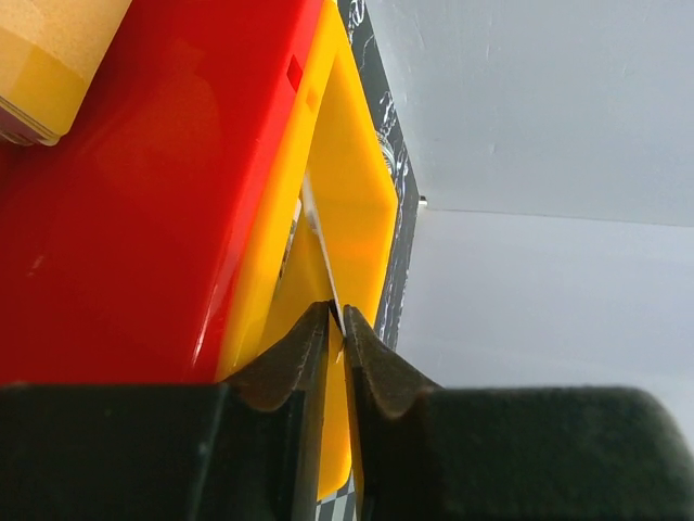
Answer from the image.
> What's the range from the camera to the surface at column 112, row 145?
10.0 centimetres.
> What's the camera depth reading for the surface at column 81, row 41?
That's 10.1 centimetres.
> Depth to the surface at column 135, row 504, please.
Looks like 2.9 centimetres.
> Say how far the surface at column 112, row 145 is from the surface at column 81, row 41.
Best guess: 2.7 centimetres.
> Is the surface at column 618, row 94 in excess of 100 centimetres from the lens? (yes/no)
No.
